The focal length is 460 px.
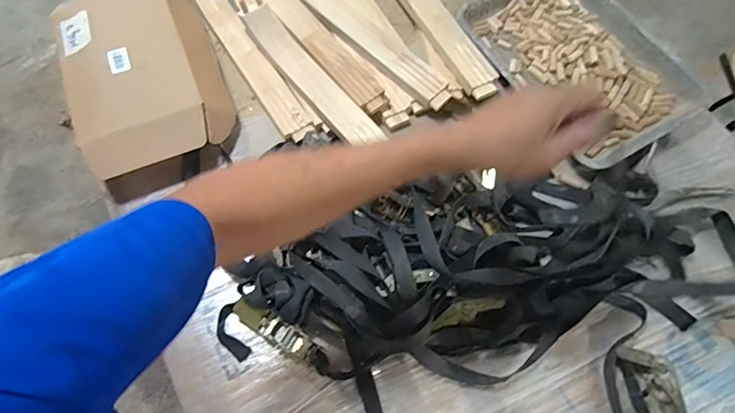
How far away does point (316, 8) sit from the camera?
0.825 meters

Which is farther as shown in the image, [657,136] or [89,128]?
[657,136]

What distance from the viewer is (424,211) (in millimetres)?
698

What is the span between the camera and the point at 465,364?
680mm

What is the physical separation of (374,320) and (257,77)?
461 millimetres

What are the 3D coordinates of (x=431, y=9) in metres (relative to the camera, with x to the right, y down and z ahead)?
(0.114, -0.366, 0.835)

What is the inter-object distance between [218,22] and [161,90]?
0.229 metres

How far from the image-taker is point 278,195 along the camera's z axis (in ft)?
1.166

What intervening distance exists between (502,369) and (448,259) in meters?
0.164

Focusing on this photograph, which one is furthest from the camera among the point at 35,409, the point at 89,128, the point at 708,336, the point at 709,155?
the point at 709,155

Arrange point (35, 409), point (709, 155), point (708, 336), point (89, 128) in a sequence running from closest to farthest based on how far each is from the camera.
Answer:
point (35, 409) → point (89, 128) → point (708, 336) → point (709, 155)

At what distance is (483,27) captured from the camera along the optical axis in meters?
0.880

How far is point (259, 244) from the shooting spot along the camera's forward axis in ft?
1.226

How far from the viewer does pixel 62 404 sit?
19.6 centimetres

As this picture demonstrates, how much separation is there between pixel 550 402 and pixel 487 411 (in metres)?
0.090

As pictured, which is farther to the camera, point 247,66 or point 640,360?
point 247,66

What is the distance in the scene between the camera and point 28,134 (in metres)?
1.502

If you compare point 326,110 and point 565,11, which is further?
point 565,11

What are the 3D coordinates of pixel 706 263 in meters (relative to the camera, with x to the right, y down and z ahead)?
(0.511, 0.083, 0.765)

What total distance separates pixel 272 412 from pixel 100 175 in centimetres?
42.1

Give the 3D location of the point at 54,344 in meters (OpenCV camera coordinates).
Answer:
(-0.144, 0.063, 0.199)

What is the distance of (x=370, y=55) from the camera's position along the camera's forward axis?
0.808 m

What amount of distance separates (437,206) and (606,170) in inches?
11.71
